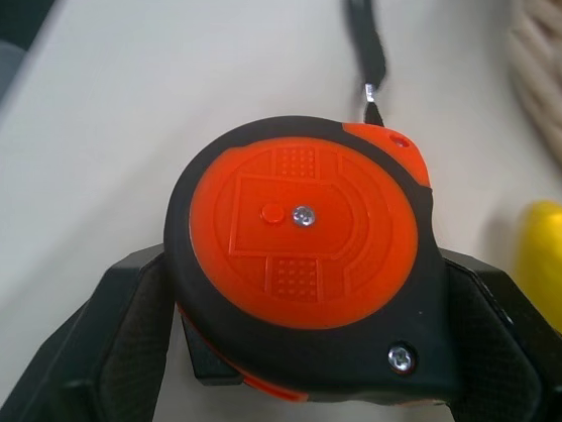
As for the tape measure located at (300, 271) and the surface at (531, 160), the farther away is the surface at (531, 160).
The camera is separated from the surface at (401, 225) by 8.1 cm.
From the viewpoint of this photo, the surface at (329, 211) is 8.1 cm away.
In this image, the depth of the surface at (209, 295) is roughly 7.1 cm.
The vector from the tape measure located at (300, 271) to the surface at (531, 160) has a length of 10.7 cm.
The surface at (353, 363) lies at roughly 6.6 cm from the camera.
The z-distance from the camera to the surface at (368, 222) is 8.0 cm.
